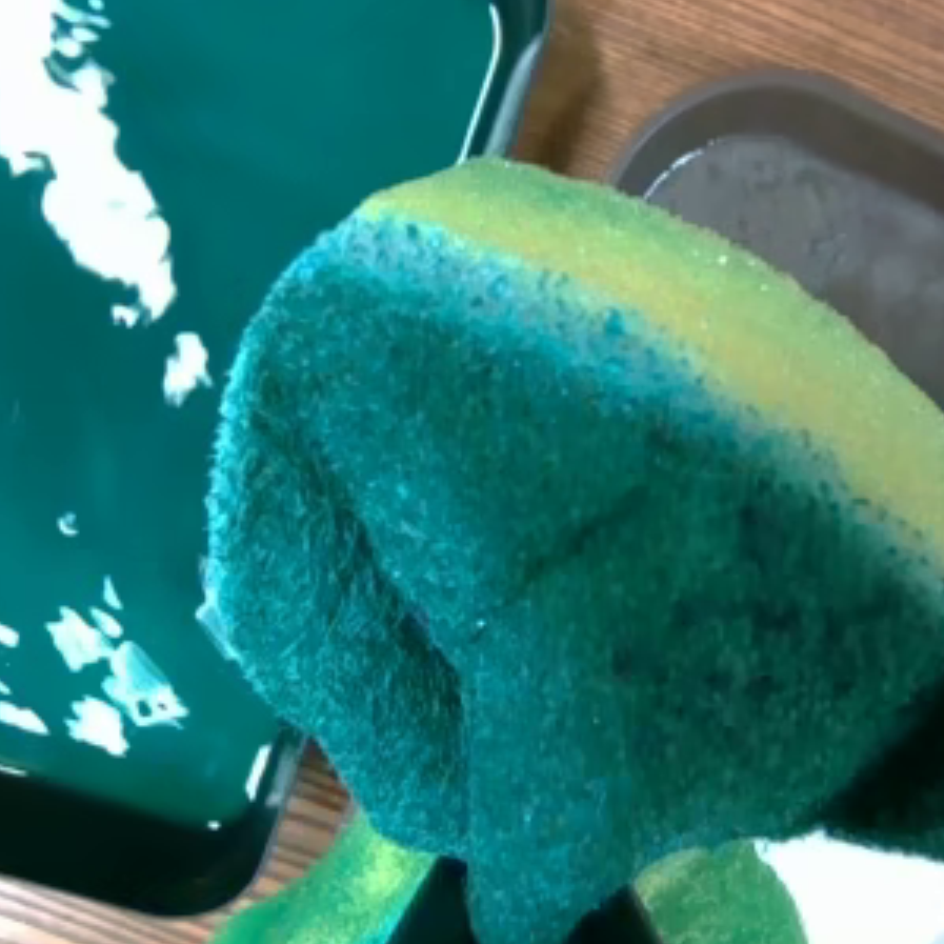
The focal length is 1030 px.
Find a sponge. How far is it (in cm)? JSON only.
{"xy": [651, 604], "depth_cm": 6.6}
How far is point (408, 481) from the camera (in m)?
0.068
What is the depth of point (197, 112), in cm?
26.6
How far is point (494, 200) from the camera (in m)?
0.069
